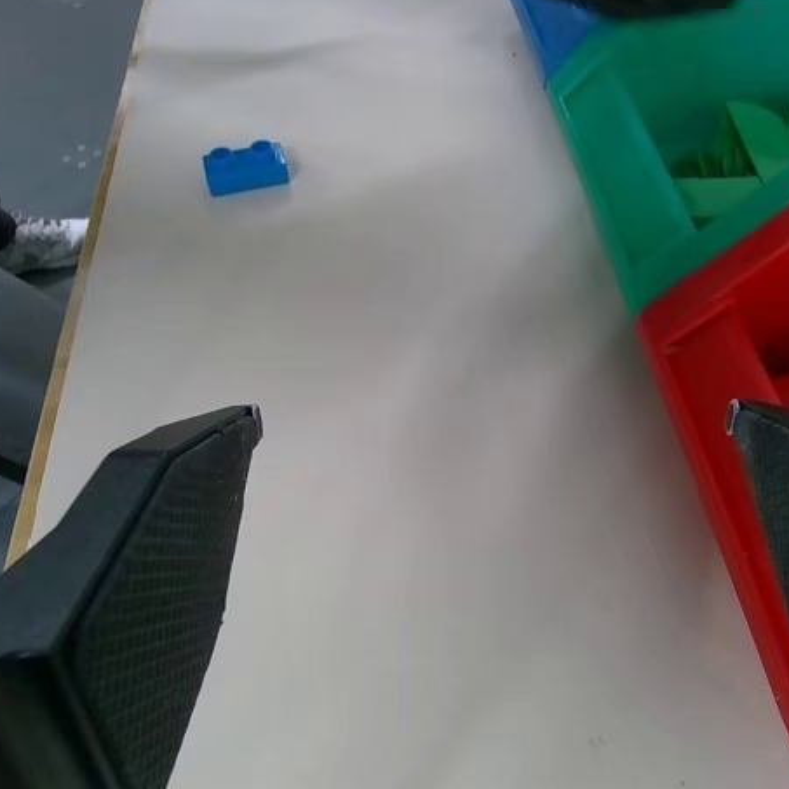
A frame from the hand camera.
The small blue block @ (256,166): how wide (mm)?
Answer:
About 16 mm.
